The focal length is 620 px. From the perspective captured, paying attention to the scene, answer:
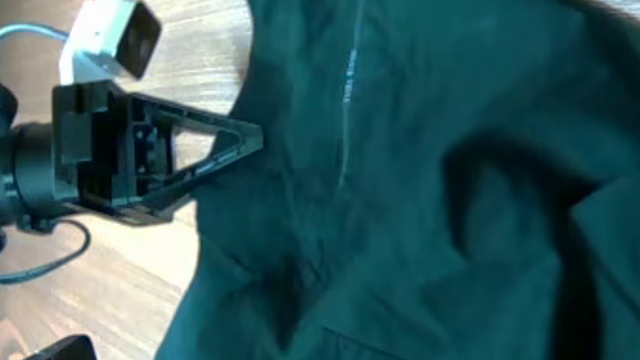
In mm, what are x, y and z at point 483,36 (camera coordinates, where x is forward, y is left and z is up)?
(268, -74, 65)

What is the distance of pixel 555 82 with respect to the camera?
0.239m

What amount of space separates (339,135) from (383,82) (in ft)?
0.138

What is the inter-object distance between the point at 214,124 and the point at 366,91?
9.3 cm

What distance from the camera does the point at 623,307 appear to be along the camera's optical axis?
22.0 cm

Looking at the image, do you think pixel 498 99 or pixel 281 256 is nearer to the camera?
pixel 498 99

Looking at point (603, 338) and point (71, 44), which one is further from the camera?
point (71, 44)

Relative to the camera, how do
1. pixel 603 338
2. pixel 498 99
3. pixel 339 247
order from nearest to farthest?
pixel 603 338 → pixel 498 99 → pixel 339 247

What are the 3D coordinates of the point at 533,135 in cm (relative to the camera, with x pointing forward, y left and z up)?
(24.9, -9.0, 1.9)

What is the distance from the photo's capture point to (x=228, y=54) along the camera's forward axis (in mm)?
448

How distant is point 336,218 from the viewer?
345 millimetres

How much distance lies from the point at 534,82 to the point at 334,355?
0.181 m

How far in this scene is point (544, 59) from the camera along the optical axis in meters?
0.242

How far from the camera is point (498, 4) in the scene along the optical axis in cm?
26.0

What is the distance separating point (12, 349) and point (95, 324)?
308mm

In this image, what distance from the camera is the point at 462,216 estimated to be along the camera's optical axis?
0.273m

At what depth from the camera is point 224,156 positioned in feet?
1.175

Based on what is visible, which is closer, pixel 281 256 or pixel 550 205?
pixel 550 205

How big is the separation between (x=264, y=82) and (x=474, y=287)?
0.197 metres

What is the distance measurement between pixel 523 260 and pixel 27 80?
752mm

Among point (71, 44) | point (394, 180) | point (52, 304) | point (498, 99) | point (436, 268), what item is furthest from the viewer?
point (52, 304)

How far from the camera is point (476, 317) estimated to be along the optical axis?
26.7 cm

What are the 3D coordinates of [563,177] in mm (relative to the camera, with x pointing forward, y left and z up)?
(240, -100, 1)
